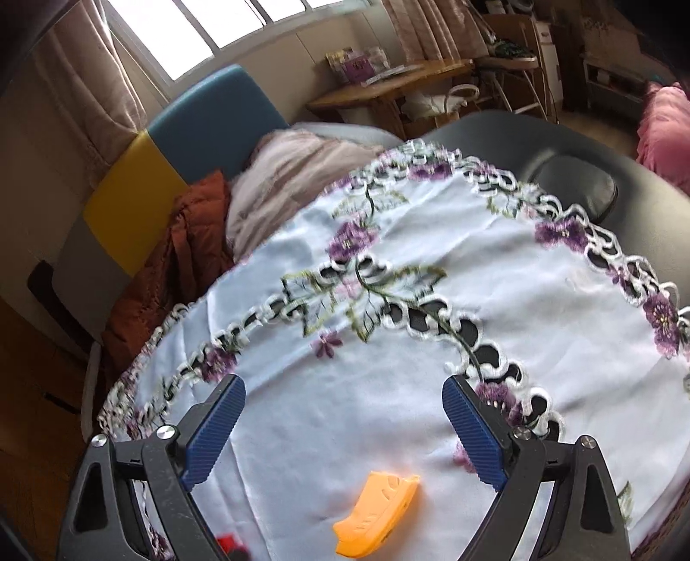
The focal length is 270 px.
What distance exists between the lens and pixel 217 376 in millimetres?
272

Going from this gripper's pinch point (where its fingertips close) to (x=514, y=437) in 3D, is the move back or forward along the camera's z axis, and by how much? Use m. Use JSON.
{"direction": "back", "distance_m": 0.066}

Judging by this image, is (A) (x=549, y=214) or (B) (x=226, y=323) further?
(B) (x=226, y=323)

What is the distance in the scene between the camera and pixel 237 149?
2.283 ft

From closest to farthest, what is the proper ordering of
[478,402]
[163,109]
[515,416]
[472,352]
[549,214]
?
1. [478,402]
2. [515,416]
3. [472,352]
4. [549,214]
5. [163,109]

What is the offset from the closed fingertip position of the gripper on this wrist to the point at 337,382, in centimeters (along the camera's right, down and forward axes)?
(-0.6, 2.9, 8.2)

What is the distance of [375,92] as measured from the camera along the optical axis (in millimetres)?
606

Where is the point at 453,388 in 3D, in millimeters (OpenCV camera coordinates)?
(47, 37, 102)

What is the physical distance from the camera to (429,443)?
0.505ft

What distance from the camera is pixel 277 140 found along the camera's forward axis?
60.8 cm

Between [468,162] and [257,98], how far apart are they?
73.8 cm

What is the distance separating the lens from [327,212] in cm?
34.7

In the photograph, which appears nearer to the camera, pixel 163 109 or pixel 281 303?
pixel 281 303

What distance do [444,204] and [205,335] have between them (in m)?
0.341

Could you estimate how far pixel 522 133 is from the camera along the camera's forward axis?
0.940 ft

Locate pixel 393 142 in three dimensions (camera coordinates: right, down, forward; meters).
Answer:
(0.099, -0.317, 0.453)

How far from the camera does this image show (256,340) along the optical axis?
0.276 metres

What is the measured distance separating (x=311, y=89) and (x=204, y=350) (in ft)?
3.852

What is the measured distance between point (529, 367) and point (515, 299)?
57 millimetres

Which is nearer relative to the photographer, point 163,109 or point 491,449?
point 491,449

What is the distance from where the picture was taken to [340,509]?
14.9 centimetres

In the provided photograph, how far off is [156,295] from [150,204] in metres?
0.359

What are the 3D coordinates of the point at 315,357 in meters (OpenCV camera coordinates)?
(-0.025, 0.050, 0.233)

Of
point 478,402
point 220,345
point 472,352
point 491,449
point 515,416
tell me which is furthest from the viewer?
point 220,345

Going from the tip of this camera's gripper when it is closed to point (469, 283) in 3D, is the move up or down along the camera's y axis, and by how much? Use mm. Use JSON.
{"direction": "up", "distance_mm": 52}

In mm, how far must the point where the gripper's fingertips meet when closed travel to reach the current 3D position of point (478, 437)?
73

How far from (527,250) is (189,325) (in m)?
0.436
